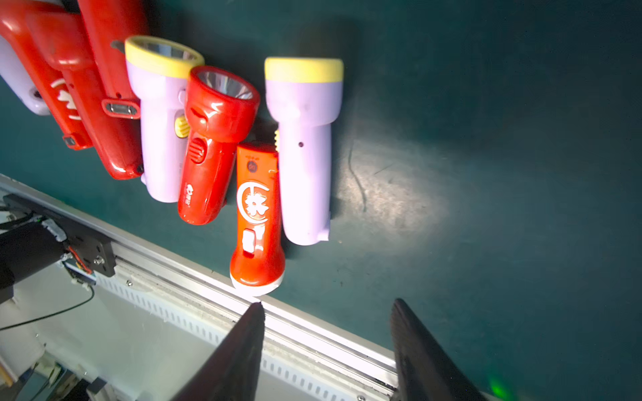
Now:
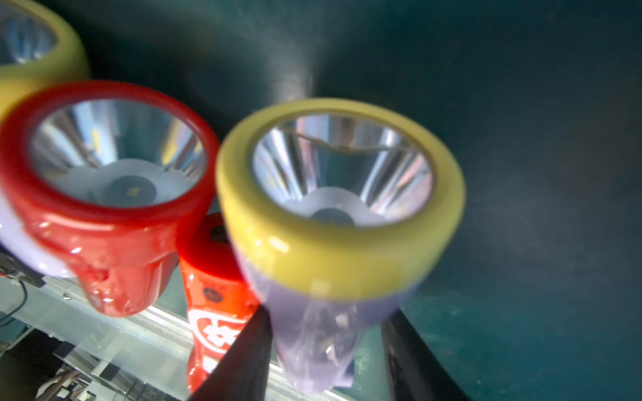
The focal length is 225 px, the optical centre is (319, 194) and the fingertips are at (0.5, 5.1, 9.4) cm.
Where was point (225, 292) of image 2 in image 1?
[259, 162]
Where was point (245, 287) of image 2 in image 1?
[269, 158]
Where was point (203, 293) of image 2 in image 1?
[247, 167]
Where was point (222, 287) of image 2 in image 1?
[257, 158]
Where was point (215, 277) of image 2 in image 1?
[254, 151]
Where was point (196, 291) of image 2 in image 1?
[243, 167]
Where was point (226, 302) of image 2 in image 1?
[259, 171]
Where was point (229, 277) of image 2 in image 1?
[262, 151]
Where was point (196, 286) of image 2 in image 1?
[243, 162]
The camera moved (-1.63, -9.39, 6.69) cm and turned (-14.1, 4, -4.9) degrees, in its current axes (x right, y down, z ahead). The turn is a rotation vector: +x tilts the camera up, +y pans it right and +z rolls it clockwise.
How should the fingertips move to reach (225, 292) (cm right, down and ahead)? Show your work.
Match in image 1: (259, 162)
Lens distortion: small
Without the rotation = (259, 162) rotated by (14.1, -4, 4.9) degrees = (242, 94)
Parallax in y = 94 - 292 = -198 px
Pixels from centre = 94 - 194 = -100 px
Depth = (focal length * move down - pixels from centre * move ahead) / parallax = (225 * (-9.39) - (-100) * 6.69) / (-198) = (-2112.75 - (-669)) / (-198) = -1443.75 / (-198) = 7.3 cm
Right of the camera ≈ -3.0 cm
Down from the camera ≈ 3.0 cm
Offset = (right, down, depth) - fingertips = (-3.0, 3.0, 7.3) - (0.5, 5.1, 9.4) = (-3.5, -2.1, -2.1) cm
Between the fingers? no
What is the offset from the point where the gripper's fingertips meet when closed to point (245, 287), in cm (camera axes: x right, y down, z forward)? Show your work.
Match in image 1: (269, 158)
Lens distortion: small
Without the rotation = (269, 158) rotated by (14.1, -4, 4.9) degrees = (254, 91)
Parallax in y = 91 - 287 = -196 px
Pixels from centre = 91 - 194 = -103 px
Depth = (focal length * move down - pixels from centre * move ahead) / parallax = (225 * (-9.39) - (-103) * 6.69) / (-196) = (-2112.75 - (-689.07)) / (-196) = -1423.68 / (-196) = 7.3 cm
Right of the camera ≈ -2.4 cm
Down from the camera ≈ 2.8 cm
Offset = (right, down, depth) - fingertips = (-2.4, 2.8, 7.3) - (0.5, 5.1, 9.4) = (-2.9, -2.3, -2.1) cm
Between the fingers? no
